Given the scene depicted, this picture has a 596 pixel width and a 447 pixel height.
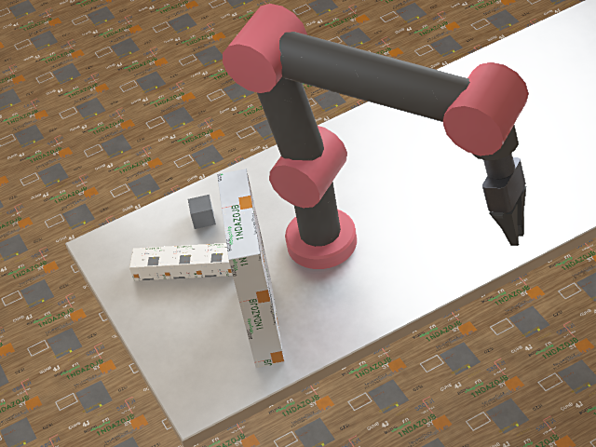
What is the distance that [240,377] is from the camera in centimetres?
230.9

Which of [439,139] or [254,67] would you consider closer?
[254,67]

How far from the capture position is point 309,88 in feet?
13.35

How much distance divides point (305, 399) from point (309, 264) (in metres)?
0.92

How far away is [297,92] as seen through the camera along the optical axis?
2218 mm

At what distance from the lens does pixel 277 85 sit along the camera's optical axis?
219.1 cm

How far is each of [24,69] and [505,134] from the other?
2.58 m

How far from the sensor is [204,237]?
2.54m

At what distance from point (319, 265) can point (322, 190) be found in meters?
0.19

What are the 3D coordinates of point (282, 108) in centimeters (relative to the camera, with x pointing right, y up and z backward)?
(-2.5, 18.6, -222.1)

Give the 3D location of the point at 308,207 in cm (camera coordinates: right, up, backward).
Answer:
(1.8, 2.8, -234.1)

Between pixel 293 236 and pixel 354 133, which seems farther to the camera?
pixel 354 133

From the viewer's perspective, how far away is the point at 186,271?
2.46 meters

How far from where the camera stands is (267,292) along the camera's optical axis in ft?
7.17

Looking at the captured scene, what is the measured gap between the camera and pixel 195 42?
429.2 cm

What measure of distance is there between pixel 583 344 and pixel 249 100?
1.31m

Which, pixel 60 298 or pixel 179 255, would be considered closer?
pixel 179 255
